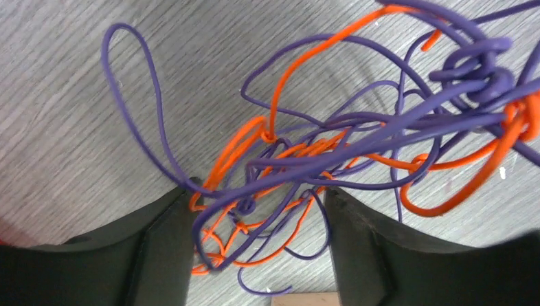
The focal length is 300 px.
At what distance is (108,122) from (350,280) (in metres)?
0.122

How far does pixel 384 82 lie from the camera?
0.147 m

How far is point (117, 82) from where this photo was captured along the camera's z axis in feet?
0.427

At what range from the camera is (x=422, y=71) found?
149mm

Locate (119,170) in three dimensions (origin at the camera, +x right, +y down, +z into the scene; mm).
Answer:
(-74, 8, 144)

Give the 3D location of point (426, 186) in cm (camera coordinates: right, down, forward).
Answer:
(9.2, 1.9, 17.4)

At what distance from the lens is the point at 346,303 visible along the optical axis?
10.8 cm

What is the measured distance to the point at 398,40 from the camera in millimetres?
142

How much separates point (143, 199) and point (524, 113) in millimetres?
152

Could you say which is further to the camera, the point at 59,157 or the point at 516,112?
the point at 59,157

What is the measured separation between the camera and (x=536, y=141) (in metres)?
0.174

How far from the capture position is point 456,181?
0.176 m

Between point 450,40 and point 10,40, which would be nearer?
point 10,40

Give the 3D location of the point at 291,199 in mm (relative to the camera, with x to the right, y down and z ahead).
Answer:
(12, 26, 163)

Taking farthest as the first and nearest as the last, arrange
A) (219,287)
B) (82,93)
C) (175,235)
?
(219,287), (82,93), (175,235)

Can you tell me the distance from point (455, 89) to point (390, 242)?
0.040 m

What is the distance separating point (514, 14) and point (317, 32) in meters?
0.101

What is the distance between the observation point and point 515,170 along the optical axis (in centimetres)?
17.9

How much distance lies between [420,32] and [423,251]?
0.392 feet

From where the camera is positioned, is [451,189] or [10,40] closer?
[10,40]

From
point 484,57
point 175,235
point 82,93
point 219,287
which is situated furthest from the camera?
point 219,287

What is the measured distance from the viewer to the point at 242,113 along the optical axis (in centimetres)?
14.3

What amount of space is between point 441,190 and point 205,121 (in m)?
0.142
